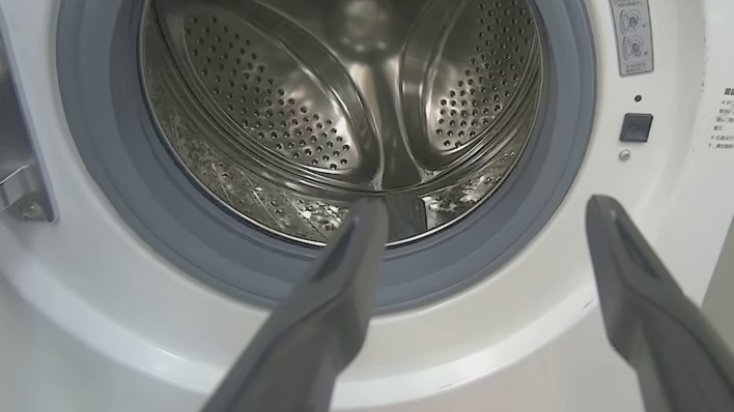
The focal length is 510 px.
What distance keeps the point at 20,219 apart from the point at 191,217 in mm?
101

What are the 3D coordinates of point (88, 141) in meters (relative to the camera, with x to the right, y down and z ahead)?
(-0.166, -0.041, 0.346)

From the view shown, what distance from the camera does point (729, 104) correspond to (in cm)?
27.1

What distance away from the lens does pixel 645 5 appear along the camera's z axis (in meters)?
0.260

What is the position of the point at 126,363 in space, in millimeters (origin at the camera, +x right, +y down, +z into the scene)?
(-174, 117, 429)

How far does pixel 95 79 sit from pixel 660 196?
14.31 inches

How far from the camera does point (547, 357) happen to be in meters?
0.395

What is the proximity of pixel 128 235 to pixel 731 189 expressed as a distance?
1.359 ft

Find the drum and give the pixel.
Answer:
(338,70)

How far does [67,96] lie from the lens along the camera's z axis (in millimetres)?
330

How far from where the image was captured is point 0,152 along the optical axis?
0.336m

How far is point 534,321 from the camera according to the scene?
397 millimetres

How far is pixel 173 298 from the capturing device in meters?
0.410

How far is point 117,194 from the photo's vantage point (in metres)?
0.364

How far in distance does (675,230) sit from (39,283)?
1.462 ft
